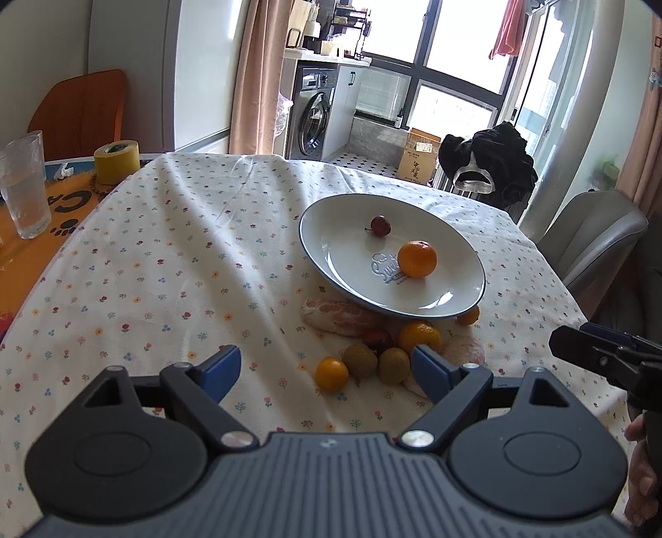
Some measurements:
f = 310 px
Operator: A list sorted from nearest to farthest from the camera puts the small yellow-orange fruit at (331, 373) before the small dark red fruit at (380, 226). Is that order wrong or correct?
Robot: correct
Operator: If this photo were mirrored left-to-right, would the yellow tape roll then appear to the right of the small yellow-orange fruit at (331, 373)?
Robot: yes
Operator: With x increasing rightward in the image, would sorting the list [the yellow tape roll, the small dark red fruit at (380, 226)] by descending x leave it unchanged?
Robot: no
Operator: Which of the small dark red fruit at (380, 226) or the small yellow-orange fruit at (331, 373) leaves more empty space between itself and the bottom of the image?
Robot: the small dark red fruit
